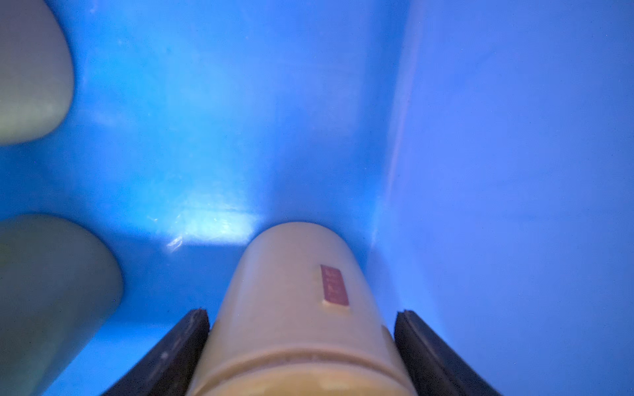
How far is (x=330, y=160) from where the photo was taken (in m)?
0.128

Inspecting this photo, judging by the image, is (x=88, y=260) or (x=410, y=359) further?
(x=88, y=260)

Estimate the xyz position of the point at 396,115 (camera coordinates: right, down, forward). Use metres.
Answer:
(0.049, -0.042, 0.121)

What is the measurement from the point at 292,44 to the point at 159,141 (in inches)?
3.37

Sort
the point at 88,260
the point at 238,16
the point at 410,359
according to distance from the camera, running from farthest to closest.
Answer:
the point at 88,260 > the point at 238,16 > the point at 410,359

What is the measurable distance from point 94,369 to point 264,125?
0.217m

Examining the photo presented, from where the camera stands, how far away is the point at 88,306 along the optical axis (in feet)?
0.396

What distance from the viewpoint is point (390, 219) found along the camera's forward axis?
0.427ft

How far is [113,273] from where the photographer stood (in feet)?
0.455

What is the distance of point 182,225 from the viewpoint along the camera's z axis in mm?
137

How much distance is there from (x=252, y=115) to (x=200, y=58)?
0.113 ft

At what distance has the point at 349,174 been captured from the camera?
0.130 meters

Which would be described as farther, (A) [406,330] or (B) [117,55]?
(B) [117,55]

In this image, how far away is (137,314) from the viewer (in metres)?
0.155

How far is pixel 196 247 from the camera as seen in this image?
0.142 metres

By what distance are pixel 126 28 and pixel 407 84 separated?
0.141m

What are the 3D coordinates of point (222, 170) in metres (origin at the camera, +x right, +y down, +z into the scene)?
(-0.048, -0.014, 0.128)

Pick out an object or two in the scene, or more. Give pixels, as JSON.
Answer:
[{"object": "canister", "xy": [292, 302]}]
